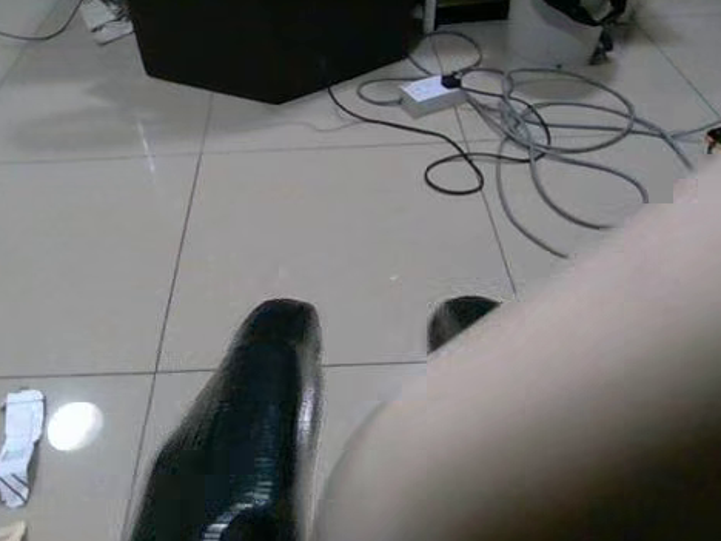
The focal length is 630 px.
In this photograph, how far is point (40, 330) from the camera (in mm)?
947

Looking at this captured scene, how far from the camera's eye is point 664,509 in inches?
2.65

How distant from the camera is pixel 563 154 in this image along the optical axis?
125.1cm

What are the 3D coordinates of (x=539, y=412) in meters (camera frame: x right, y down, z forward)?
(0.019, 0.015, 0.068)

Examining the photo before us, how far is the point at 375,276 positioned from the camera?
1.020 metres

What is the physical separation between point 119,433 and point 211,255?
1.149 feet

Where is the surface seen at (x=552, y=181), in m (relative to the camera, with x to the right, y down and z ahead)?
(0.359, -0.167, 1.193)

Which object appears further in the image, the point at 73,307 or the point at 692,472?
the point at 73,307

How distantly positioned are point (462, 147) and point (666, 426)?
1.251 m

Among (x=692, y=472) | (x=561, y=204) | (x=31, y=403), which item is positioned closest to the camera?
(x=692, y=472)

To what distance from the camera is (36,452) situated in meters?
0.800

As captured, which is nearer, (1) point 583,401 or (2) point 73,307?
(1) point 583,401

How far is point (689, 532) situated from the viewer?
69 millimetres

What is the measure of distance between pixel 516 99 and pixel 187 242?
796 millimetres

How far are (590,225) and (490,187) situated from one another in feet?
0.628

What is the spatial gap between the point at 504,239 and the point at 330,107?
1.775 feet

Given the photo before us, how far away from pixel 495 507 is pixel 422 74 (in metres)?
1.498

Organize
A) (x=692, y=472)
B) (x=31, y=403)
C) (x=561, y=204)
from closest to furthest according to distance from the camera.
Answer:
(x=692, y=472), (x=31, y=403), (x=561, y=204)

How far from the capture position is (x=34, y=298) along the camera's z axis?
99.4 centimetres

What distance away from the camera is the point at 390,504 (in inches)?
3.12

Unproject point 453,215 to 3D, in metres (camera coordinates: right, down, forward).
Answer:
(0.165, -0.097, 1.126)

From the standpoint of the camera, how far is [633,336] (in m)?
0.063

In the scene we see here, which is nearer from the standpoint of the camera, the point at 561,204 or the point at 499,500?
the point at 499,500
